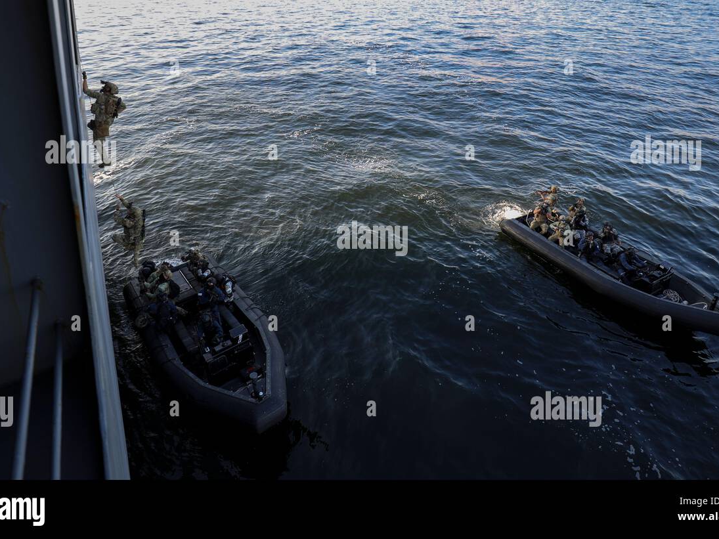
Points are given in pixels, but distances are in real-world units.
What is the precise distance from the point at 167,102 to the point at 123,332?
1147 inches

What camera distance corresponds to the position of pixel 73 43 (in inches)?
286

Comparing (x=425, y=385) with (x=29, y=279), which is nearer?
(x=29, y=279)

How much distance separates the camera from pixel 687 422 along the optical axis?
49.9ft

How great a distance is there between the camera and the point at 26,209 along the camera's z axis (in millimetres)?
4867

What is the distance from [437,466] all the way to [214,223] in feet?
57.3

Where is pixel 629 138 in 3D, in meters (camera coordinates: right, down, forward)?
(21.50, -10.45, 35.26)

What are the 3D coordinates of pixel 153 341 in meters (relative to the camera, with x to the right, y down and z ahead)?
(-7.25, 2.53, 16.11)

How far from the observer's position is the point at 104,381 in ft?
15.1

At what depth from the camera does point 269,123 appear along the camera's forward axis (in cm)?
3670

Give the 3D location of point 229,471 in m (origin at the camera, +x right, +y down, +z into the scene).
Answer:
(-3.89, 6.06, 13.66)

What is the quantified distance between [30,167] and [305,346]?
540 inches

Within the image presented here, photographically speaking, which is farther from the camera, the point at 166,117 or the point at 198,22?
the point at 198,22

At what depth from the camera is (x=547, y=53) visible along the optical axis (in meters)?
56.0

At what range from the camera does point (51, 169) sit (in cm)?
486

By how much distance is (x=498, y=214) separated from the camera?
2636 cm

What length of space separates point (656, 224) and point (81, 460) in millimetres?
29202

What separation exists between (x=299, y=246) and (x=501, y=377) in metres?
11.8

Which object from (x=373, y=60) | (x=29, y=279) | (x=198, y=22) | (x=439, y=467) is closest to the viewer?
(x=29, y=279)

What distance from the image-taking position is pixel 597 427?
14.9 metres

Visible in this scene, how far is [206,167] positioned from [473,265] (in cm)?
1906

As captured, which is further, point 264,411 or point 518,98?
point 518,98

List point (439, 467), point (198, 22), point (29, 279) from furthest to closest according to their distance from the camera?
point (198, 22) > point (439, 467) > point (29, 279)
